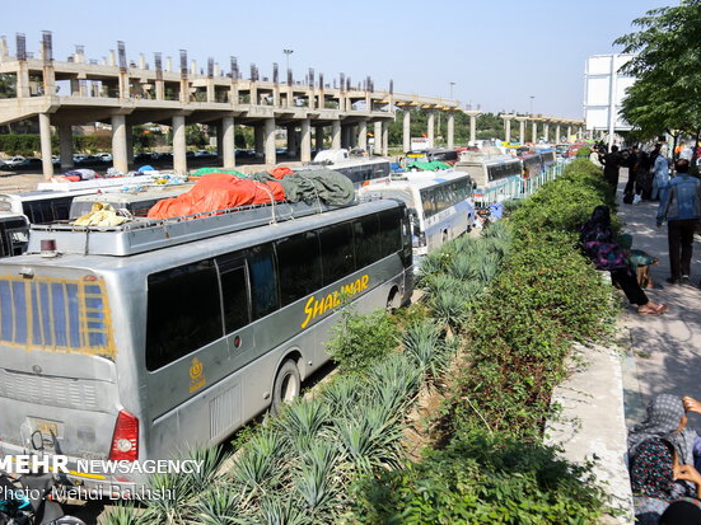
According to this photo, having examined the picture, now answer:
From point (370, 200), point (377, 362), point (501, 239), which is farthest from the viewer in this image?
point (501, 239)

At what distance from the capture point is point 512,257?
9.85m

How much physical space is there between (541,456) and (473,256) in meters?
8.99

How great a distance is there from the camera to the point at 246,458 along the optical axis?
16.5ft

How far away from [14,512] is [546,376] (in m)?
4.49

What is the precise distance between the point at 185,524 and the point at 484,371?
2.61 m

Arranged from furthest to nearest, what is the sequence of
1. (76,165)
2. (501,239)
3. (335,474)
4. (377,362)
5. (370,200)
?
(76,165), (501,239), (370,200), (377,362), (335,474)

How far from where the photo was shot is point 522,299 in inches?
274

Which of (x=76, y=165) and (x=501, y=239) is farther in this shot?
(x=76, y=165)

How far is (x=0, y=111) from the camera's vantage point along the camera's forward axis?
4172 centimetres

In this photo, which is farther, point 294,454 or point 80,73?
point 80,73

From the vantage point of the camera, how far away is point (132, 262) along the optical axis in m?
5.50

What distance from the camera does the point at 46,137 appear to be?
41799 millimetres

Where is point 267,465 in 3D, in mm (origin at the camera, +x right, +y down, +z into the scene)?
(-642, 1583, 4999)

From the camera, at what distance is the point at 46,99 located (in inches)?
1520

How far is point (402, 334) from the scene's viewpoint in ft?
27.7

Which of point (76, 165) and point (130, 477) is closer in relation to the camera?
point (130, 477)

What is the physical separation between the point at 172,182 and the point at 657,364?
56.0ft

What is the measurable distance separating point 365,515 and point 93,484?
9.90 feet

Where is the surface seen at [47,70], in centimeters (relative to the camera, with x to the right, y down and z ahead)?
(-1903, -1208, 4063)

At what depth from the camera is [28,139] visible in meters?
73.6

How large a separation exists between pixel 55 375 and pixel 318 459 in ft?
7.93

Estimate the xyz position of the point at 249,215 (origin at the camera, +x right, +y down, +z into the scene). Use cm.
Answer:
(-120, -56, 769)
